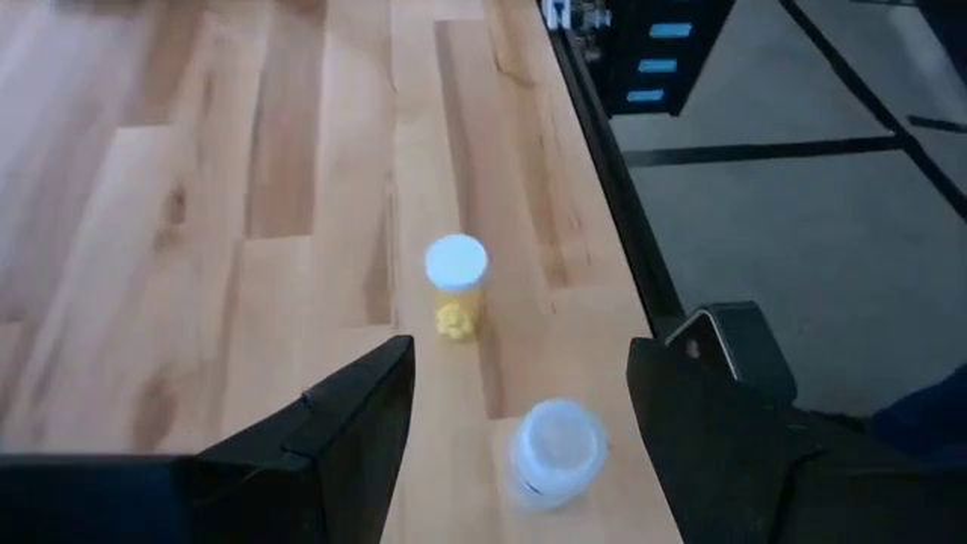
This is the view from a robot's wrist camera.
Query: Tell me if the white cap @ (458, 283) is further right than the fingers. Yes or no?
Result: no
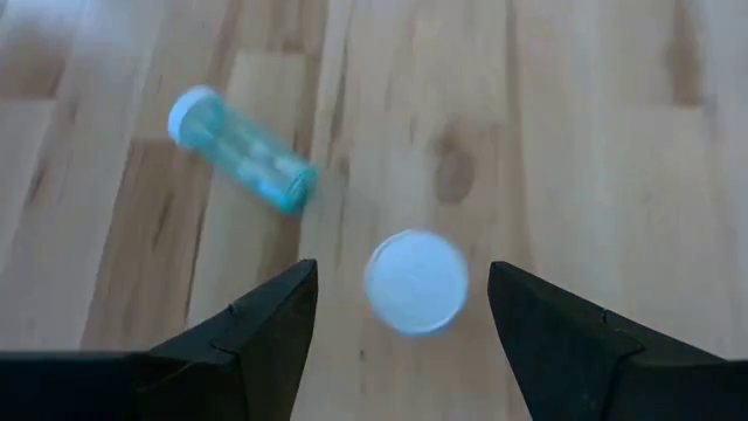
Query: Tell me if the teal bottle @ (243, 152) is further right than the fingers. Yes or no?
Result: no
